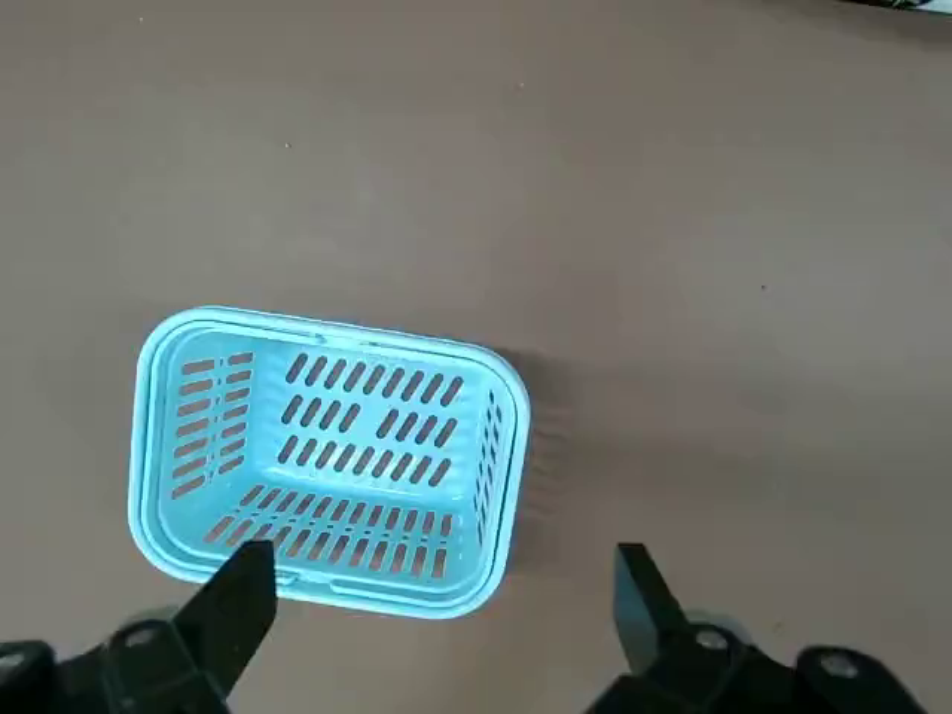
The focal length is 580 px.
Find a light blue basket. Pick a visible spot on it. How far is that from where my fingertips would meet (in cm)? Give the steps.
Where the fingertips would meet: pixel (448, 552), depth ≈ 15.6 cm
Light blue basket: pixel (362, 446), depth ≈ 65.1 cm
Ahead = object depth - fingertip depth = 65.1 - 15.6 = 49.5 cm
Right of the fingertips ≈ -12.3 cm
Down from the fingertips ≈ 4.2 cm
Straight-line distance = √(ahead² + right² + down²) = √(49.5² + (-12.3)² + 4.2²) = 51.2 cm
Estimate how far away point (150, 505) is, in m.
0.488
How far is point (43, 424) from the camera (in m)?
0.659
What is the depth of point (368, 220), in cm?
62.3
